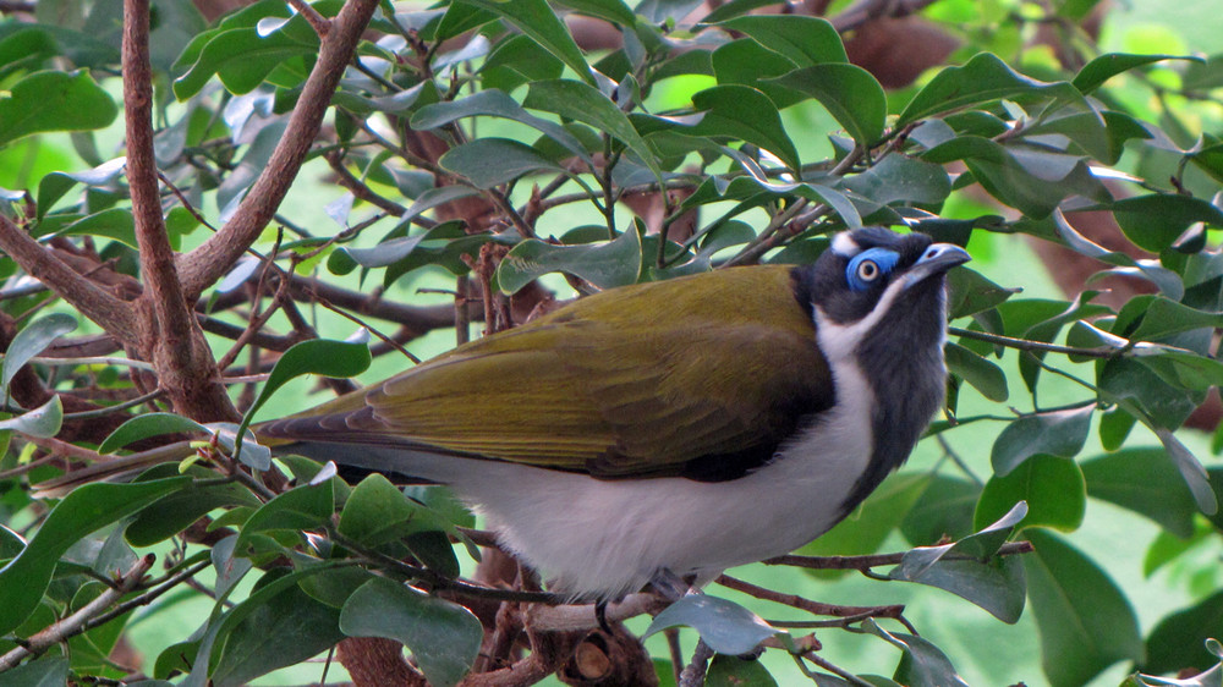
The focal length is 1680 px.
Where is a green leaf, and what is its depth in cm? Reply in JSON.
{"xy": [977, 89], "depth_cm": 57.2}
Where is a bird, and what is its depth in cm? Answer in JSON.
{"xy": [667, 412], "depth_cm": 63.1}
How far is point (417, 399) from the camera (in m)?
0.64
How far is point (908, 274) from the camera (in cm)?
62.7
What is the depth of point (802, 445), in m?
0.62
